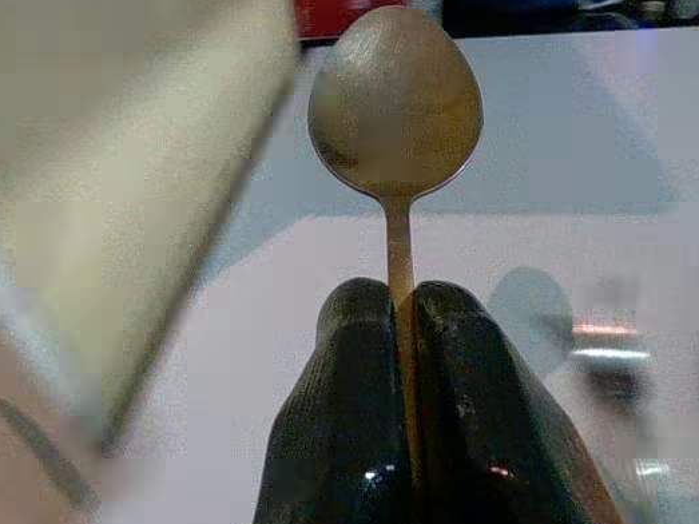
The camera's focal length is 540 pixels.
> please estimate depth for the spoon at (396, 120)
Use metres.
0.122 metres or so.
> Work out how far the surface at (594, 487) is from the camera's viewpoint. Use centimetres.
I'd estimate 6.0 centimetres.
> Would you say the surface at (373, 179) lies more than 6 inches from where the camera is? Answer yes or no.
No.
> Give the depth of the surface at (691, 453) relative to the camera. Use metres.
It's about 0.194 metres away.
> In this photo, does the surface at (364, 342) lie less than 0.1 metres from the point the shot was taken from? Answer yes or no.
Yes.
